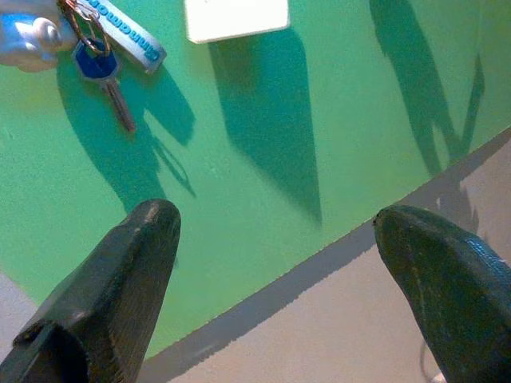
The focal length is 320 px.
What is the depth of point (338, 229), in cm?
31.2
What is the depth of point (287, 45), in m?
0.22
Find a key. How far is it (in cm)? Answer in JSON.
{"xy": [98, 68], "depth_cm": 15.6}
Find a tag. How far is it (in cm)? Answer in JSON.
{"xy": [132, 37], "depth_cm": 15.6}
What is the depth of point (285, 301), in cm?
34.3
